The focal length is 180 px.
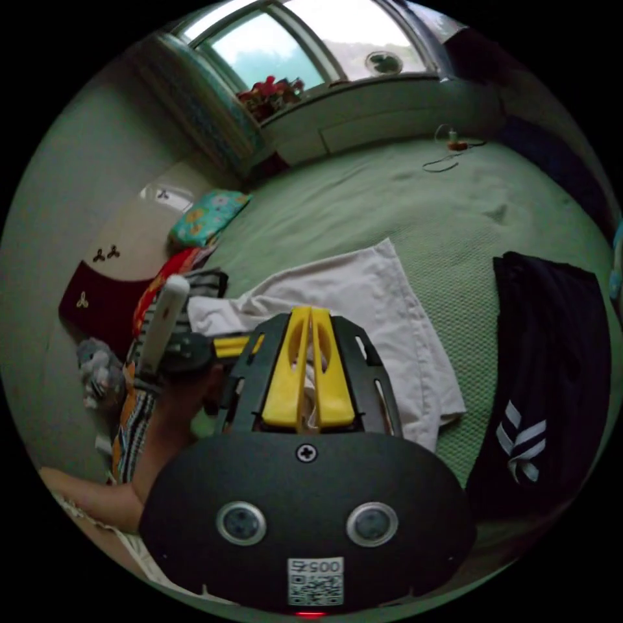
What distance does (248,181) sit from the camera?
60.35 inches

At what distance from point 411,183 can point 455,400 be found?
67.5 cm

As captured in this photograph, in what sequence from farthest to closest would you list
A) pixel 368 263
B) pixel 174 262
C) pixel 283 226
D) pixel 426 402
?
pixel 174 262, pixel 283 226, pixel 368 263, pixel 426 402

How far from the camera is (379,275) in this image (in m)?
0.355

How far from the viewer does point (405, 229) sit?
1.277 ft

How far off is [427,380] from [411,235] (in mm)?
324

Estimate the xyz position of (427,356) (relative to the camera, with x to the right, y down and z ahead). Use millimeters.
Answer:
(173, 63, 243)

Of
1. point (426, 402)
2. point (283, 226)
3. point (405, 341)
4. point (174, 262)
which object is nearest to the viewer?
point (426, 402)

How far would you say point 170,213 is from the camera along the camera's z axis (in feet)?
3.453

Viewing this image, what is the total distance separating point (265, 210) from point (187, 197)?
0.972m

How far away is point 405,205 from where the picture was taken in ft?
1.431

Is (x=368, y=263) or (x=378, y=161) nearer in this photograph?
(x=368, y=263)

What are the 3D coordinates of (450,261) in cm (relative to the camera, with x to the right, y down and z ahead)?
(27.2, -10.7, 29.4)

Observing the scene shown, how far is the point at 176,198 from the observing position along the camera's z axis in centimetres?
107.1

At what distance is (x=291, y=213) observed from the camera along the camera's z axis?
70.7cm

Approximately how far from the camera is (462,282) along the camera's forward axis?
26.4 cm

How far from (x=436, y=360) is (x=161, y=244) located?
5.461ft

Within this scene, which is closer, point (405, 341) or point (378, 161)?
point (405, 341)

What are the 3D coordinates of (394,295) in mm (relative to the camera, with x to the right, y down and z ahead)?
(150, -37, 318)

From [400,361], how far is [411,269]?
0.186 m

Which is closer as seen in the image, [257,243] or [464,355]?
[464,355]

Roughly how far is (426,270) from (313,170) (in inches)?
44.69

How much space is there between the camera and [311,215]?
0.620 metres
